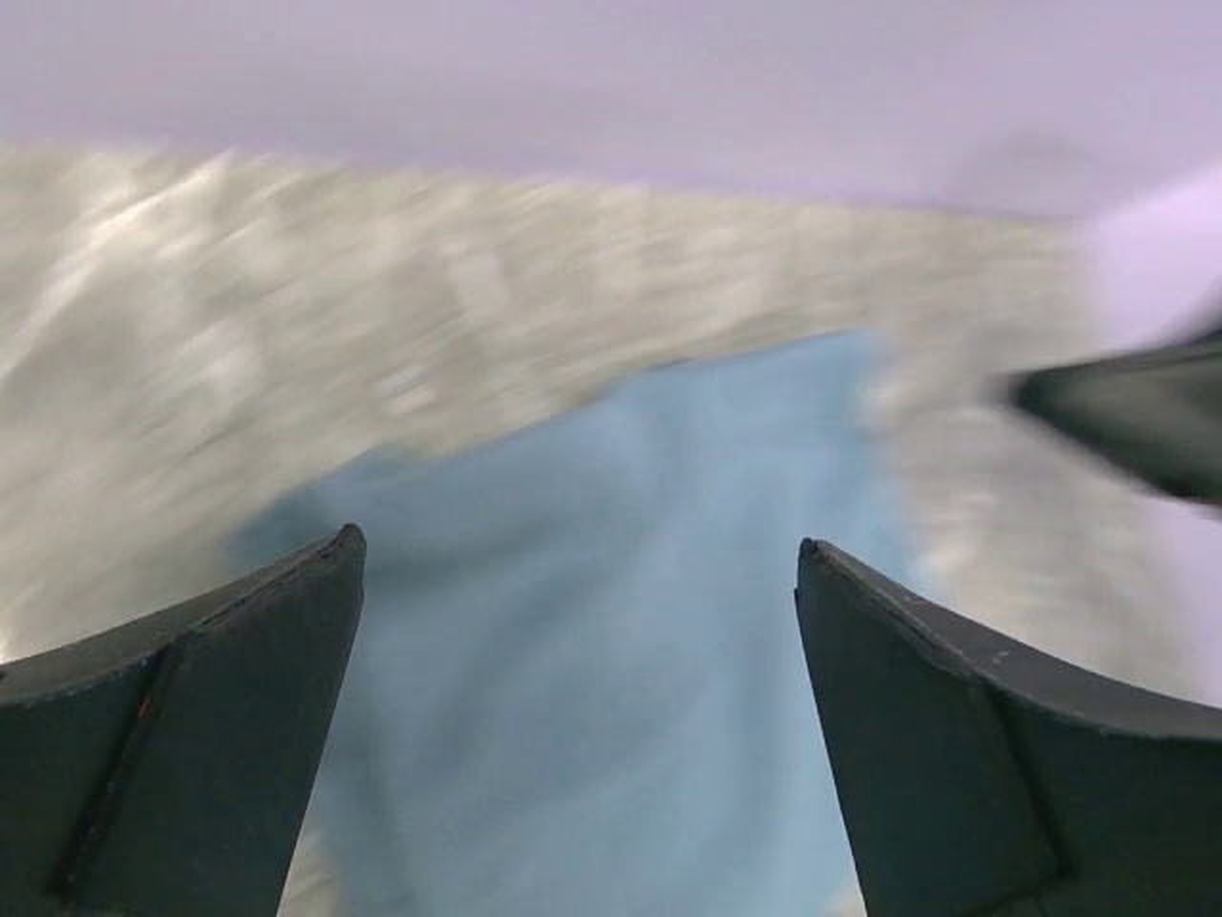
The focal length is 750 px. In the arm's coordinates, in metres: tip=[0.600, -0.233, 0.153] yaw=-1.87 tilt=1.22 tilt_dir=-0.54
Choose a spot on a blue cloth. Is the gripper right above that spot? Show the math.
Blue cloth: pixel (575, 734)
Going straight down, the gripper lands at: (383, 599)
Offset right in the image: about 0.079 m
Offset up in the image: about -0.047 m
Image right, in the arm's axes = (cos(yaw), sin(yaw)) = (cos(-1.87), sin(-1.87)) = (-0.295, -0.956)
Image up, in the arm's axes = (-sin(yaw), cos(yaw)) = (0.956, -0.295)
Move = offset right * image right + offset up * image up = 0.079 * (-0.295, -0.956) + (-0.047) * (0.956, -0.295) = (-0.068, -0.062) m
New position = tip + move = (0.600, -0.233) + (-0.068, -0.062) = (0.532, -0.295) m
Distance to move = sqrt((-0.068)^2 + (-0.062)^2) = 0.092 m
Lined up (within 0.02 m)? 0.092 >= 0.02, so no
